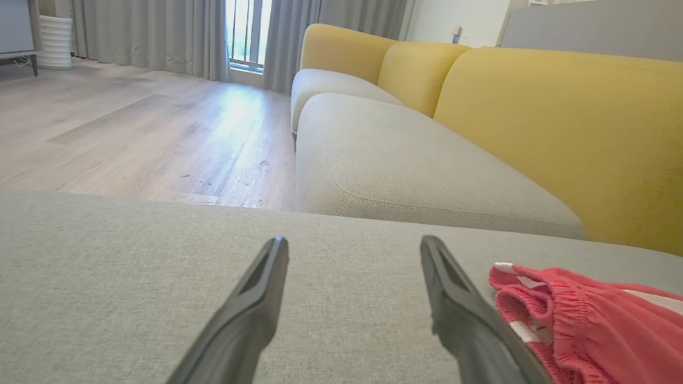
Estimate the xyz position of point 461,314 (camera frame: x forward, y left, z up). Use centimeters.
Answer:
(7.4, -2.7, -2.8)

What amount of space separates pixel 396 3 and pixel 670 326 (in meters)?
3.718

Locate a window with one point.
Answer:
(248, 11)

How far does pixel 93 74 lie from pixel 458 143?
286.7 cm

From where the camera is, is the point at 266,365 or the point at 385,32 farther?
the point at 385,32

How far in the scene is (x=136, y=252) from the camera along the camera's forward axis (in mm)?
262

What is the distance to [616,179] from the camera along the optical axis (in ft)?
2.200

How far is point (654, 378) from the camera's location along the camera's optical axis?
18.1 cm

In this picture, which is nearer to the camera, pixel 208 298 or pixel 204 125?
pixel 208 298

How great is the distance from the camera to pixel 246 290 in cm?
8.3

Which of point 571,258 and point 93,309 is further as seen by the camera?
point 571,258

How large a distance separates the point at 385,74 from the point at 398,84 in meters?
0.385

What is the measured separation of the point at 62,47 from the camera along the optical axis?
2522mm

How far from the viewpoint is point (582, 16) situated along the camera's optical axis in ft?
4.065

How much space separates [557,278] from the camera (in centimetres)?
22.3

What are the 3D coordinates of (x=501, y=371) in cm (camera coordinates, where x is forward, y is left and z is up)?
(6.0, -3.0, -3.4)

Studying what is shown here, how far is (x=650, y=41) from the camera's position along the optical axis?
96.6 centimetres

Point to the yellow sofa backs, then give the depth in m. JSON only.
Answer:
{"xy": [602, 135], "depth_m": 0.724}

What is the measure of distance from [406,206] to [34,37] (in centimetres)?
281.7
